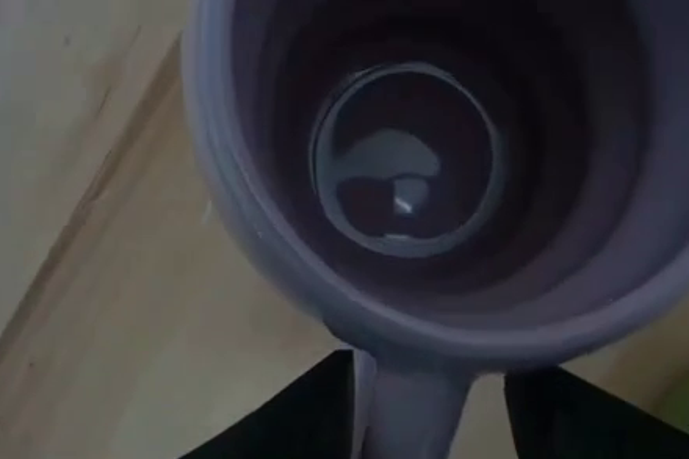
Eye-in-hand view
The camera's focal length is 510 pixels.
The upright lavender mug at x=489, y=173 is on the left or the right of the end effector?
Looks like right.

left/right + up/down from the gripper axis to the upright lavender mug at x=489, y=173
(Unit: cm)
Move the gripper 1.7 cm right and 3.7 cm up.

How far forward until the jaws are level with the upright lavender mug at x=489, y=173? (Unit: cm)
I'd say 4.5 cm.

